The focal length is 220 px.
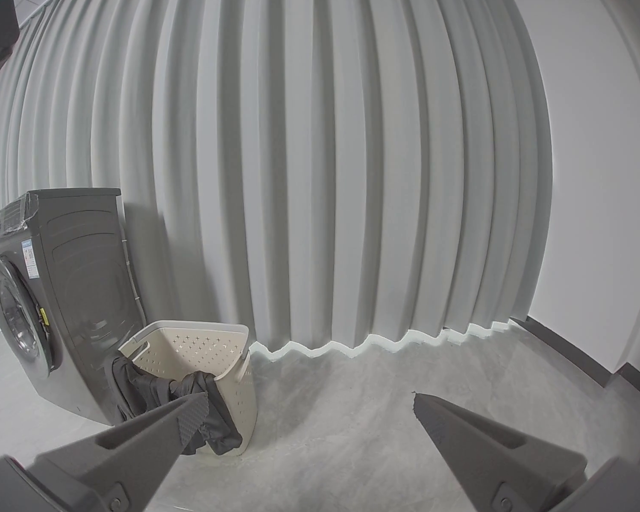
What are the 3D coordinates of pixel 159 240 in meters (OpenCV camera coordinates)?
(-0.760, -0.094, 0.911)

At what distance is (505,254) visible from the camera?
1.04 metres

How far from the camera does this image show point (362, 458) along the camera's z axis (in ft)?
1.62

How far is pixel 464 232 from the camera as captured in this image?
40.16 inches

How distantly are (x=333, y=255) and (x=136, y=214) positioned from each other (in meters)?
0.91

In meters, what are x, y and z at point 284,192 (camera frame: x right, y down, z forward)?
(-0.147, -0.268, 0.924)

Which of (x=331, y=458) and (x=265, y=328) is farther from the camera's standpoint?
(x=265, y=328)

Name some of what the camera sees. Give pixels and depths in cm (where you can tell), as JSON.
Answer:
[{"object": "dark baseboard", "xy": [588, 359]}, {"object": "cream laundry basket", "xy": [186, 337], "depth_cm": 64.2}, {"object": "dark grey washing machine", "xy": [57, 280]}, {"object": "dark grey garment", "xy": [170, 398]}]

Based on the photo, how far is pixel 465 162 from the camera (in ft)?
3.07

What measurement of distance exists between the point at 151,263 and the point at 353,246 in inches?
36.78

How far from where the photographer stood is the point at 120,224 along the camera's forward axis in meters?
0.69

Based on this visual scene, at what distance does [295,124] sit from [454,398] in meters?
1.28

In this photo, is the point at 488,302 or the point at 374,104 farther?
the point at 488,302

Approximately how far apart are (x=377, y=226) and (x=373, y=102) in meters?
0.54

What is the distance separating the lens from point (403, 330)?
1.08m

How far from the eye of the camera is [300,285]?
3.240 feet

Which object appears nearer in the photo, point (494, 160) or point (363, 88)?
point (363, 88)

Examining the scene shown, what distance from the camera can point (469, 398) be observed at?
2.273ft
